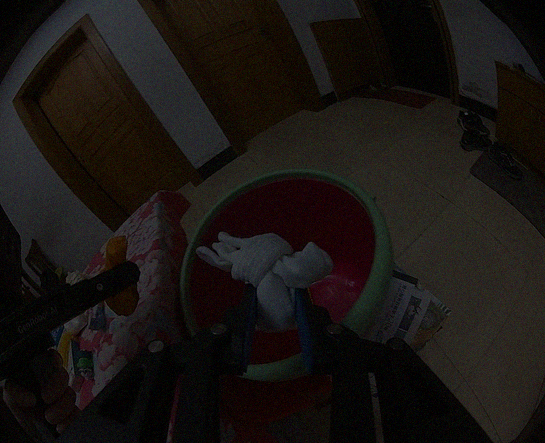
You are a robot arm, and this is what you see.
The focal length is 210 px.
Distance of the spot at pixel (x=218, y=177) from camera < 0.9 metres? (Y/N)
N
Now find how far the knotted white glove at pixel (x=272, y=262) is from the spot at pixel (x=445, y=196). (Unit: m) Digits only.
0.97
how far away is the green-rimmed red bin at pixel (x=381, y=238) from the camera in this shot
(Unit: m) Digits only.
0.15
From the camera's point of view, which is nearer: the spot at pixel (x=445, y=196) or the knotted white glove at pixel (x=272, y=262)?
knotted white glove at pixel (x=272, y=262)
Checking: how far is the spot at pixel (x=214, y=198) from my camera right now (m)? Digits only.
1.42
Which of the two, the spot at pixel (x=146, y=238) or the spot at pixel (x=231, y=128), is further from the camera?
spot at pixel (x=231, y=128)
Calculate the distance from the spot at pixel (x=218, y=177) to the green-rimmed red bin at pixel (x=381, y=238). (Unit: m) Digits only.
1.62
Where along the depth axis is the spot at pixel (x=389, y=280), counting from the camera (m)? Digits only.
0.13
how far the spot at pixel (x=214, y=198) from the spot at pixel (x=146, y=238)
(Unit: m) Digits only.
1.18
